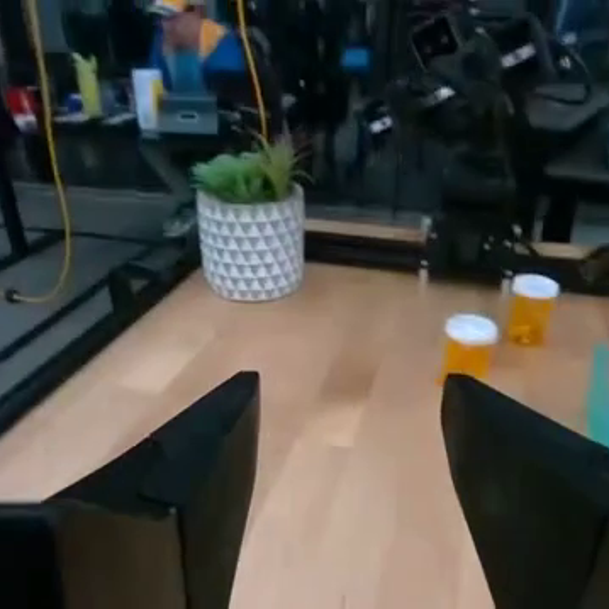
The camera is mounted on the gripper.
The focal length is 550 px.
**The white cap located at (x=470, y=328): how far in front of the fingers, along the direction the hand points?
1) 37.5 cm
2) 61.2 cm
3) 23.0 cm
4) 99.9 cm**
1

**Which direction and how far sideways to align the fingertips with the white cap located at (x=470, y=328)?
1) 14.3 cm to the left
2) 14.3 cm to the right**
2

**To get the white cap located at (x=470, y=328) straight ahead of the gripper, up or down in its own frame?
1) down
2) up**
1

